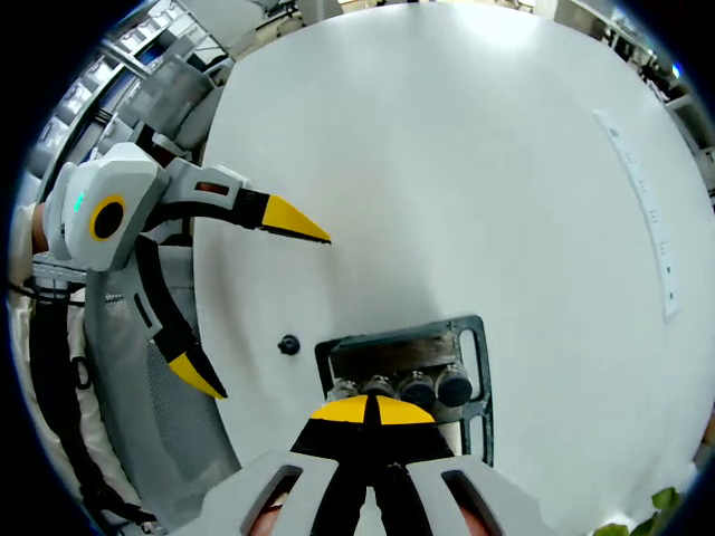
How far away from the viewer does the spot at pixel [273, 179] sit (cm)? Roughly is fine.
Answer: 23
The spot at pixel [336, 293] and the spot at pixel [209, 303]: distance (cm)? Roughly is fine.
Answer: 16
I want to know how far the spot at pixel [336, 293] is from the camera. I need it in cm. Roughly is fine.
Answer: 20
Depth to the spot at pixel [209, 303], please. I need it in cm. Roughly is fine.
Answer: 23
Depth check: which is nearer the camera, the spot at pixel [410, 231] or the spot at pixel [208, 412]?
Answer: spot at pixel [410, 231]
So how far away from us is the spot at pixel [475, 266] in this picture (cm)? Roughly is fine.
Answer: 18
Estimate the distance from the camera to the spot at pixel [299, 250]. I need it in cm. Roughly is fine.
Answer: 21
